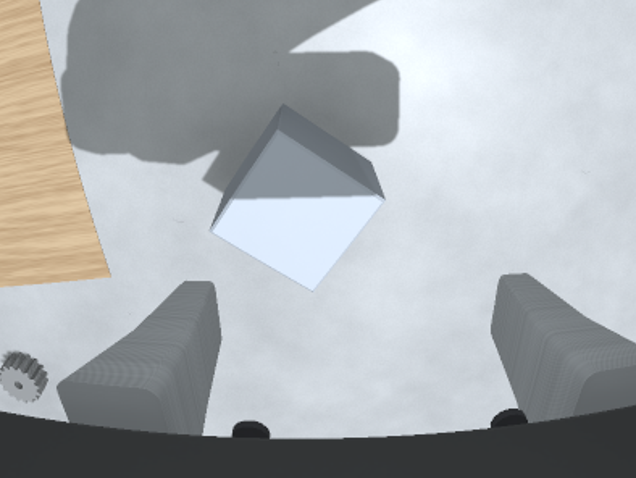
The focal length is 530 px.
**Question:** In the wrist camera image, what side-to-side and up-down translation aligns the tool tip with the gear? (in cm)
**Answer:** Left: 17.8 cm, then down: 12.7 cm.

**Question:** gripper to the block: go left or go right?
**Answer:** Left.

**Question:** how far ahead along the gripper direction is the block
(in cm)
**Answer:** ~7.8 cm.

